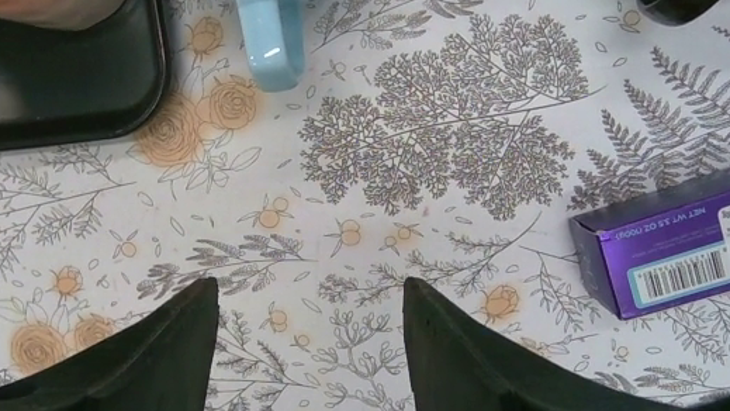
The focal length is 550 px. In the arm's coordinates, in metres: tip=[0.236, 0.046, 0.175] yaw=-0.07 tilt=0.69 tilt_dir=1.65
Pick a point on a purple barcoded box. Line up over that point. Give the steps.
Purple barcoded box: at (681, 245)
Where the gripper would land: (351, 196)
Error right in the picture ≈ 0.156 m
Error up in the picture ≈ -0.014 m
Picture right, in the arm's axes = (cos(yaw), sin(yaw)) = (cos(-0.07), sin(-0.07)) = (0.998, -0.070)
Picture up, in the arm's axes = (-sin(yaw), cos(yaw)) = (0.070, 0.998)
Move = error right × picture right + error up × picture up = 0.156 × (0.998, -0.070) + (-0.014) × (0.070, 0.998) = (0.155, -0.025) m
Goal = tip + move = (0.236, 0.046) + (0.155, -0.025) = (0.391, 0.021) m
Distance to move = √(0.155² + (-0.025)²) = 0.157 m
Lined up before the move (within 0.02 m)? 0.157 ≥ 0.02, so no
